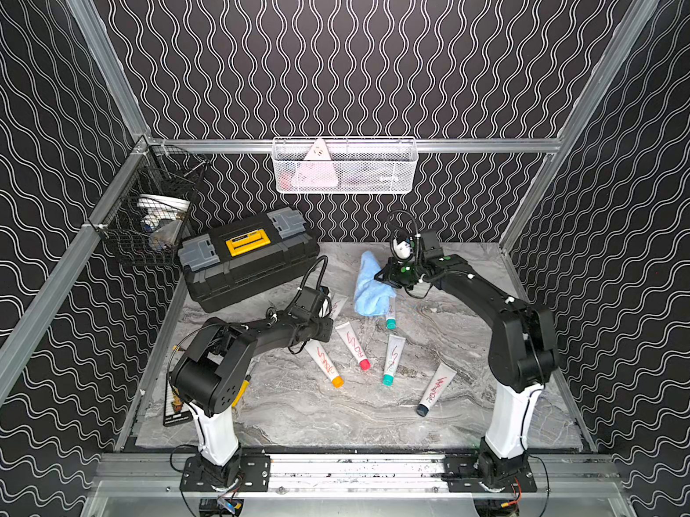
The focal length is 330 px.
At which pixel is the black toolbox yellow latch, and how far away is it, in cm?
(249, 258), 96.3 cm
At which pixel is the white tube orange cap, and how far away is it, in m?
(315, 348), 0.947 m
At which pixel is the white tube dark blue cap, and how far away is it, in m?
(446, 374), 0.912 m
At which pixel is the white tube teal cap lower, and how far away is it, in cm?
(395, 346), 95.3 cm
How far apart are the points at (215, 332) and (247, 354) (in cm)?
6.5
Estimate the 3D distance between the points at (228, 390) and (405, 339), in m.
0.61
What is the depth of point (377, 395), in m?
0.88
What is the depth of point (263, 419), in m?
0.85
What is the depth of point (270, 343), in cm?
61.3
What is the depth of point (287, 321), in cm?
69.6
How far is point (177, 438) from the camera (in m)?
0.82
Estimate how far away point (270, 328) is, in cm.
61.0
